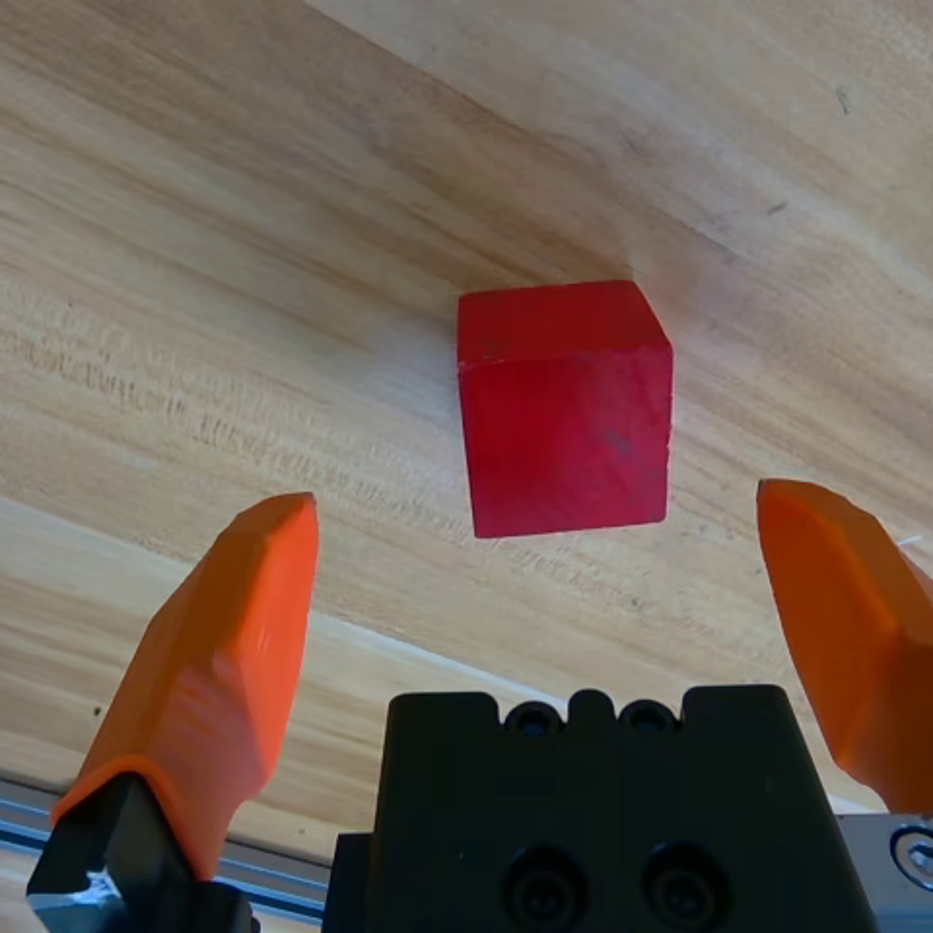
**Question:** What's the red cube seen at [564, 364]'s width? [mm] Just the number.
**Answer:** 39

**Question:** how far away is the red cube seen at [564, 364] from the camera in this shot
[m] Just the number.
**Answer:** 0.140

